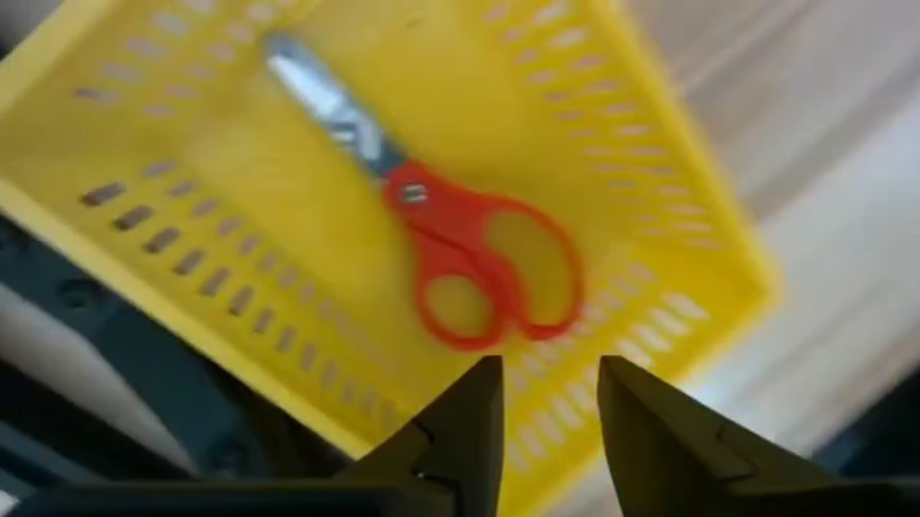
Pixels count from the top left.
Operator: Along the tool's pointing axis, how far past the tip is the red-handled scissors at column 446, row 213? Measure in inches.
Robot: approximately 2.5 inches
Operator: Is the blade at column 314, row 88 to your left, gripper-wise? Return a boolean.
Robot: true
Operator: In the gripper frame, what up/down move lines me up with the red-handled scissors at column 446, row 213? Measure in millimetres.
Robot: up by 23 millimetres
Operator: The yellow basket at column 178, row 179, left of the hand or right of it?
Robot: left
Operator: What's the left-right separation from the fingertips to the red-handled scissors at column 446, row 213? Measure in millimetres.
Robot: left by 31 millimetres
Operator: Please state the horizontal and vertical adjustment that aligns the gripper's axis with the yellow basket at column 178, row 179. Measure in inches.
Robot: left by 3.9 inches, up by 1.4 inches
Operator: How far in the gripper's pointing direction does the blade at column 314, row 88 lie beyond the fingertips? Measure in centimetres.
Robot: approximately 5.7 centimetres
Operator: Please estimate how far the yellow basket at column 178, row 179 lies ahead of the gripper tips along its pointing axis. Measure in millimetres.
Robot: approximately 40 millimetres
